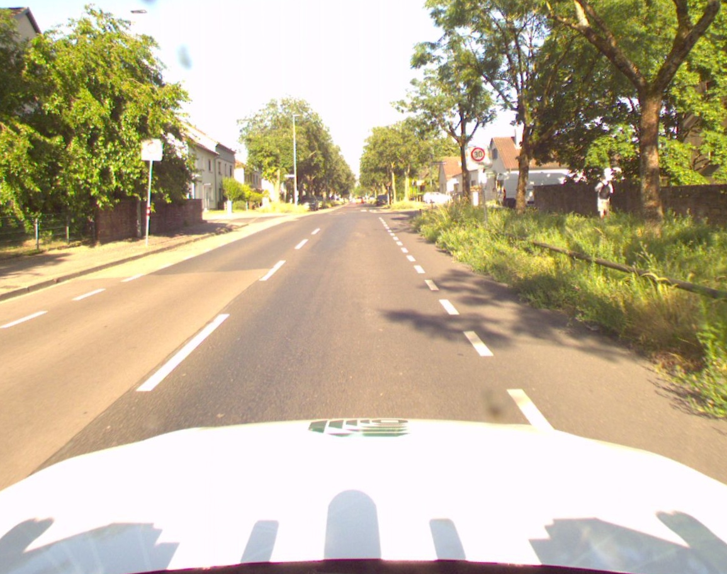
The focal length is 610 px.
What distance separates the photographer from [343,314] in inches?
309

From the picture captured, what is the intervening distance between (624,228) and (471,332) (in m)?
5.36

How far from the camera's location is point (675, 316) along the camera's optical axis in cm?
553

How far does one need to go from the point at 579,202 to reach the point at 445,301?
66.6 ft

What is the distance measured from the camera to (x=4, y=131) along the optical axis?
15348 millimetres

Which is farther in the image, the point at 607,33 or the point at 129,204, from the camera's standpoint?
the point at 129,204

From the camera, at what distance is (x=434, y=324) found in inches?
289

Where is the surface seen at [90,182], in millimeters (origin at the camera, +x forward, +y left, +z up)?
(19510, 8958, 3366)

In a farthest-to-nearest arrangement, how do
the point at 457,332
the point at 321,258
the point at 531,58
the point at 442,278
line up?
1. the point at 531,58
2. the point at 321,258
3. the point at 442,278
4. the point at 457,332

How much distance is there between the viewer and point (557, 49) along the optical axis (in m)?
18.1

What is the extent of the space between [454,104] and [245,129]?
3902 cm

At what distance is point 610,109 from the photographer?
2316 cm

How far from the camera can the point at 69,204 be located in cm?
1846

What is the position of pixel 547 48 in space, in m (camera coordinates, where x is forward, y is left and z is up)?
(19.22, -6.02, 7.68)

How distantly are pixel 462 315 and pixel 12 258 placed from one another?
1242 cm

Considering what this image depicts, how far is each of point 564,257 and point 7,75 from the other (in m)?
16.5

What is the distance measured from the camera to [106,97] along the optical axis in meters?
18.4

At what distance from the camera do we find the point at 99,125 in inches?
672

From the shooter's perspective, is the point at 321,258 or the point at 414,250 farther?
the point at 414,250

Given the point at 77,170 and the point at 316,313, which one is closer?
the point at 316,313

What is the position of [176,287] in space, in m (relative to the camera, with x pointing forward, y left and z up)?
(10.53, 3.22, 0.00)

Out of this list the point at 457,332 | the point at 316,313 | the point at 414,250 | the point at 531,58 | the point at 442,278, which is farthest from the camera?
the point at 531,58

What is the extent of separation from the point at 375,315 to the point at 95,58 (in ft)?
45.6
